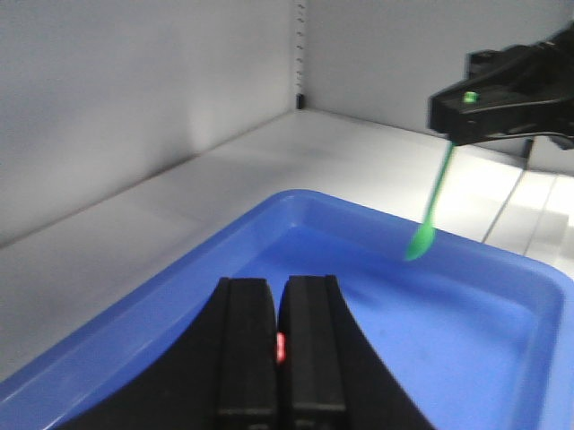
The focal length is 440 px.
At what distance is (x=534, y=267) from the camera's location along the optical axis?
32.1 centimetres

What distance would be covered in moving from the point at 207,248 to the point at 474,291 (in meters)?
0.21

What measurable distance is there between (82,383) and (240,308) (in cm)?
22.6

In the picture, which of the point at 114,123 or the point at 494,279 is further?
the point at 114,123

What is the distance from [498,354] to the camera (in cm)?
29.1

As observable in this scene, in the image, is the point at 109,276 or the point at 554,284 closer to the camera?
the point at 554,284

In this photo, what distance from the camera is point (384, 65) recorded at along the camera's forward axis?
63.5cm

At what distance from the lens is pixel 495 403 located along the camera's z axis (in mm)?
260

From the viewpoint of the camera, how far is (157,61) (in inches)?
19.52

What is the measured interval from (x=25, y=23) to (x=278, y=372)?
1.337ft

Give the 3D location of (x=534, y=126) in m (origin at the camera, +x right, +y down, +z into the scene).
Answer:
(0.152, -0.040, 0.263)

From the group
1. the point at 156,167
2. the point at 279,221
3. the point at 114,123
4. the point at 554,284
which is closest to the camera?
the point at 554,284

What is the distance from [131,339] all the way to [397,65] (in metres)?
0.51

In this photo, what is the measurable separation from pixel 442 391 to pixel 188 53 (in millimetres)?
438

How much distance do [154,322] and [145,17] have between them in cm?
32.3

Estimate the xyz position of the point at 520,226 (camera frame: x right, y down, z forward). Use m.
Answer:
(0.236, 0.031, 0.433)

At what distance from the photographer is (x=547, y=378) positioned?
0.795ft

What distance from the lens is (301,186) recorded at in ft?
1.67

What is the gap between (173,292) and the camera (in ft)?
1.05

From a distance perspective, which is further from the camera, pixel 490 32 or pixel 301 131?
pixel 301 131

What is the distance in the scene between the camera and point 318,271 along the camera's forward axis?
1.206 ft

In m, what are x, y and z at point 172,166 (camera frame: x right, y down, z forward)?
(-0.132, -0.036, 0.561)

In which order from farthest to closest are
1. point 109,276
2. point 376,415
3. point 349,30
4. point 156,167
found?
point 349,30 → point 156,167 → point 109,276 → point 376,415
